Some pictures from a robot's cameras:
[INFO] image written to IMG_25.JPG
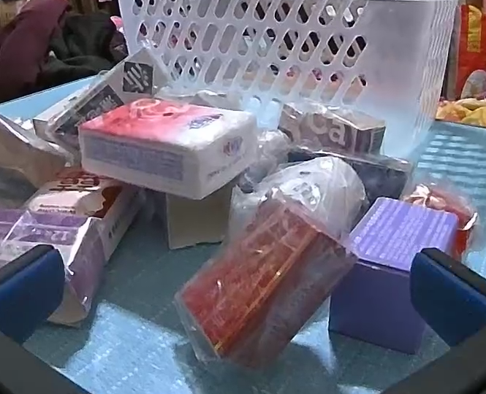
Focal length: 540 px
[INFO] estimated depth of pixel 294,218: 185 millimetres
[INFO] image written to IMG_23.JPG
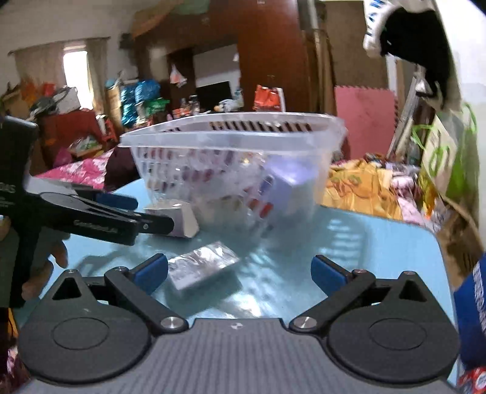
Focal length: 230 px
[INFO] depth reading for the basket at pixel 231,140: 181 millimetres
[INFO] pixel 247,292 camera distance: 195 millimetres
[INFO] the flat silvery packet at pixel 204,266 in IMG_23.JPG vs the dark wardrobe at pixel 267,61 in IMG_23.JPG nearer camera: the flat silvery packet
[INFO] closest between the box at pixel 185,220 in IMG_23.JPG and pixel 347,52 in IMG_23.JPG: the box at pixel 185,220 in IMG_23.JPG
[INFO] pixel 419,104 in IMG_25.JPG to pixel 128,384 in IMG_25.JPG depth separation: 164 millimetres
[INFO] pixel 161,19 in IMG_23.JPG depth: 2291 millimetres
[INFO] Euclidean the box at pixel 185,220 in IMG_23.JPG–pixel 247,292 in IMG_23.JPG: 113 millimetres
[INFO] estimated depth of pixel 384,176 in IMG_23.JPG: 868 millimetres
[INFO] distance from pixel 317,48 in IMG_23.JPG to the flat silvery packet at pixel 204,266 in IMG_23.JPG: 2667 millimetres
